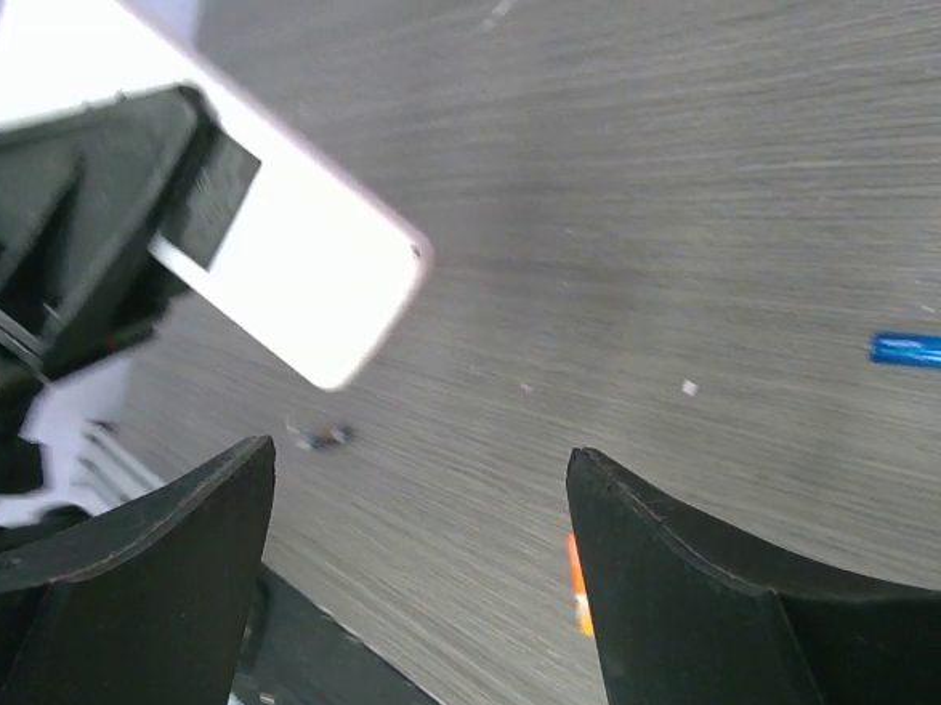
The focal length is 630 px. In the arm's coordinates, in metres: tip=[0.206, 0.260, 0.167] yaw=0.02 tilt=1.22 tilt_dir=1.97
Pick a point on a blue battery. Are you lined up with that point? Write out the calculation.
Blue battery: pixel (893, 348)
Spot straight below the gripper: (687, 479)
Gap right in the image: about 0.074 m
Gap up in the image: about 0.041 m
Image right, in the arm's axes = (cos(yaw), sin(yaw)) = (cos(0.02), sin(0.02)) = (1.000, 0.020)
Image up, in the arm's axes = (-sin(yaw), cos(yaw)) = (-0.020, 1.000)
Move = gap right * image right + gap up * image up = 0.074 * (1.000, 0.020) + 0.041 * (-0.020, 1.000) = (0.073, 0.042) m
Target = tip + move = (0.206, 0.260) + (0.073, 0.042) = (0.279, 0.302) m
Distance to move = sqrt(0.073^2 + 0.042^2) = 0.084 m
Lined up (within 0.02 m)? 0.084 >= 0.02, so no
